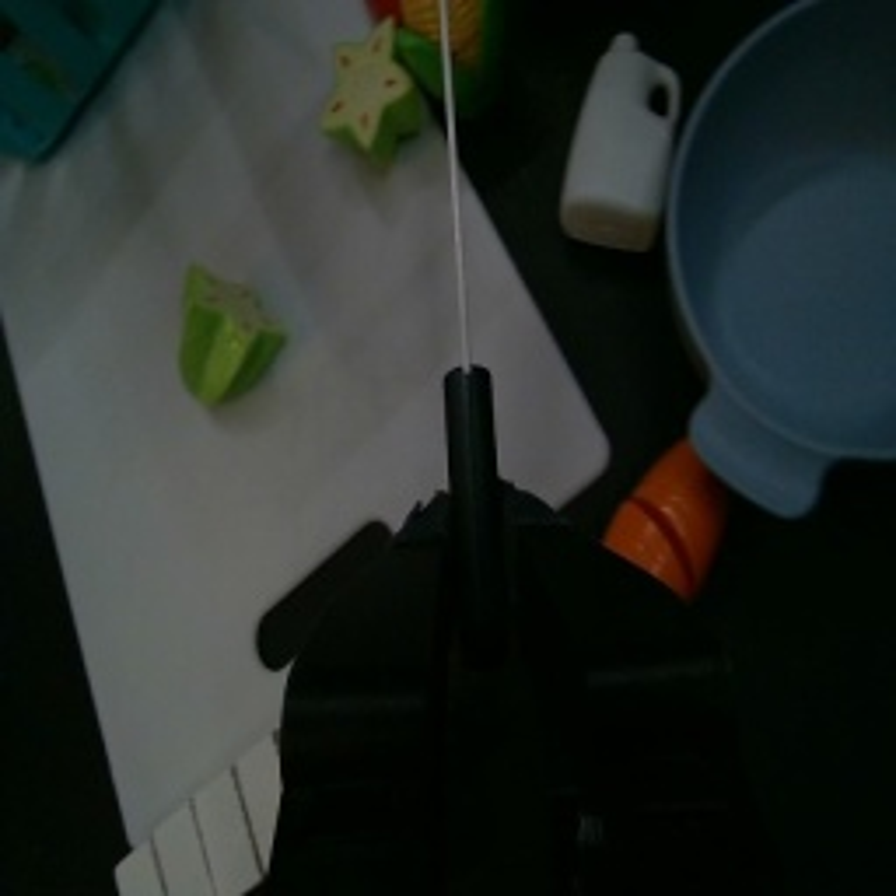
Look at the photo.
Wider than 1.2 inches? I mean the starfruit. Answer yes or no.
yes

I'm trying to tell which is farther from the camera, the smooth blue bowl or the starfruit.
That would be the starfruit.

